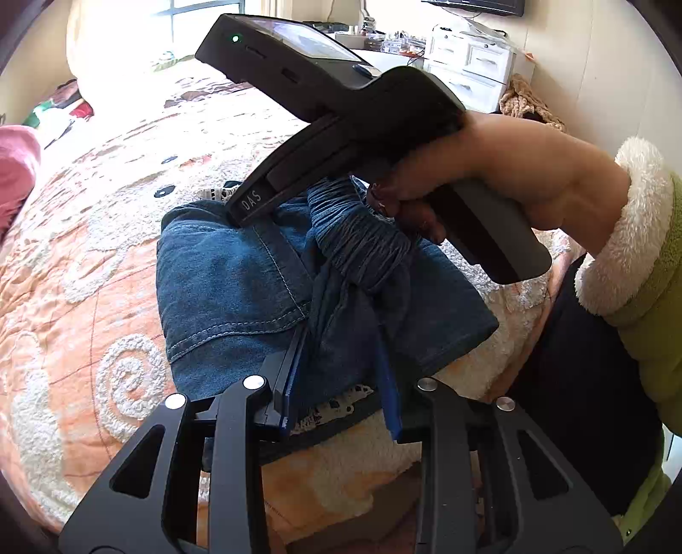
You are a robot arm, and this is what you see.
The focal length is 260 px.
<question>Where in the image do you see the jeans, and how far from the camera (in m)? Not visible? Then just say "none".</question>
<answer>[230, 294], 0.120 m</answer>
<question>In this picture, how far from the camera is the spot at pixel [311, 378]? Reply in plain English.</question>
<answer>Depth: 0.110 m.</answer>
